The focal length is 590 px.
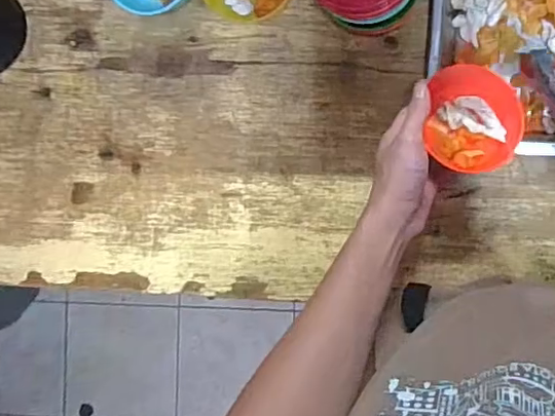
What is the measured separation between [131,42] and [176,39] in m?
0.064

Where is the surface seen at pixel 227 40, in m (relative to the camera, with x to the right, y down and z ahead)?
(-0.057, -0.208, 0.750)

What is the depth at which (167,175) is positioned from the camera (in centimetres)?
78.3

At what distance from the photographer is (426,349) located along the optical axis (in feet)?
1.319

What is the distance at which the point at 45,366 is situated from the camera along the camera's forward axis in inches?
67.88

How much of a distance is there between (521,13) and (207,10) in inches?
15.06

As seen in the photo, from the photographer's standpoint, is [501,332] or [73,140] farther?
[73,140]

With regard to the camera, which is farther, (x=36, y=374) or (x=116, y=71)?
(x=36, y=374)

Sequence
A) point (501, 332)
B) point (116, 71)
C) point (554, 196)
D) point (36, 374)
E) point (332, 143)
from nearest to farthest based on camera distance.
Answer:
point (501, 332)
point (554, 196)
point (332, 143)
point (116, 71)
point (36, 374)

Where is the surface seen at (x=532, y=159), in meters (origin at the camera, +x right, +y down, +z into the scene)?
(0.300, -0.056, 0.652)

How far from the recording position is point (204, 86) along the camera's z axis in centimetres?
76.0

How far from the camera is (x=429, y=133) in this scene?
590 mm

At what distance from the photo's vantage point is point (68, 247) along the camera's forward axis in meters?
0.821

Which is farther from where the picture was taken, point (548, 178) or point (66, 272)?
point (66, 272)

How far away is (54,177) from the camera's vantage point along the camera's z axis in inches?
32.37

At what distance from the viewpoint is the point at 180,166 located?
2.549 ft

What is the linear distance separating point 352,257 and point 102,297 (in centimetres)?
128.3

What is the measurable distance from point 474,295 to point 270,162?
1.170 ft

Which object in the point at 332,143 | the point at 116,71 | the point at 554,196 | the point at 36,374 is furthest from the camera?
the point at 36,374

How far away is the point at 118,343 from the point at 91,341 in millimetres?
73

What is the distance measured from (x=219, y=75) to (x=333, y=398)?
0.443 metres

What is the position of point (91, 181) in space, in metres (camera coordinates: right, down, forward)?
(-0.226, -0.036, 0.814)

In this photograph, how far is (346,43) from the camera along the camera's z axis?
71.5 cm
